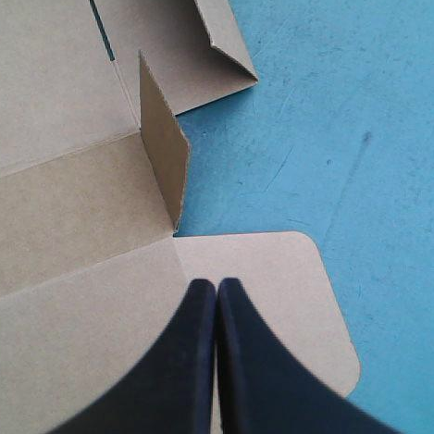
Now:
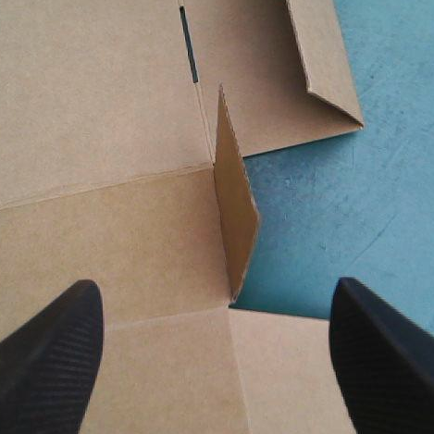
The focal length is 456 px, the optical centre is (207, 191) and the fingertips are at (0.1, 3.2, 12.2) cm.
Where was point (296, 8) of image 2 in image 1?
out of view
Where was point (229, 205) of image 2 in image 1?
[160, 152]
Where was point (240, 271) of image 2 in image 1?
[178, 200]
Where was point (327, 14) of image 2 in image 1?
out of view
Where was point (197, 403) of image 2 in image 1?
[159, 319]
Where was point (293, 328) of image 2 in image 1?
[227, 243]
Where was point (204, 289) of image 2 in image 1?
[149, 227]
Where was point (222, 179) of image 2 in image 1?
[150, 132]
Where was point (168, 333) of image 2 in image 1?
[126, 268]
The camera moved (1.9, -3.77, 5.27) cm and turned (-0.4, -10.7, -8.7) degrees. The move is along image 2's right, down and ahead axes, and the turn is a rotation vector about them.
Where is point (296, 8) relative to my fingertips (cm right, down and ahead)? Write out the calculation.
Match in image 1: out of view, so can't triangulate
Depth by eye ≈ 24.5 cm
Right of the camera = (x - centre x) * depth / focal length = (296 - 207) * 24.5 / 456 = 4.8 cm
Down from the camera = (y - centre y) * depth / focal length = (8 - 191) * 24.5 / 456 = -9.8 cm
From the fingertips = (right, down, depth) - fingertips = (4.8, -9.8, 24.5) - (0.1, 3.2, 12.2) = (4.7, -13.0, 12.3) cm
Between the fingers? no
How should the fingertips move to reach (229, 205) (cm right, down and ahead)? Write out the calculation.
Match in image 1: (160, 152)
Lens distortion: small
Corrected for the turn = (160, 152) rotated by (0.4, 10.7, 8.7) degrees = (252, 149)
Disparity in y = 149 - 205 = -56 px
Pixels from centre = 149 - 191 = -42 px
Depth = (focal length * move down - pixels from centre * move ahead) / disparity = (456 * (-3.77) - (-42) * 5.27) / (-56) = (-1719.12 - (-221.34)) / (-56) = -1497.78 / (-56) = 26.7 cm
Right of the camera = (x - centre x) * depth / focal length = (229 - 207) * 26.7 / 456 = 1.3 cm
Down from the camera = (y - centre y) * depth / focal length = (205 - 191) * 26.7 / 456 = 0.8 cm
From the fingertips = (right, down, depth) - fingertips = (1.3, 0.8, 26.7) - (0.1, 3.2, 12.2) = (1.2, -2.4, 14.5) cm
Between the fingers? no
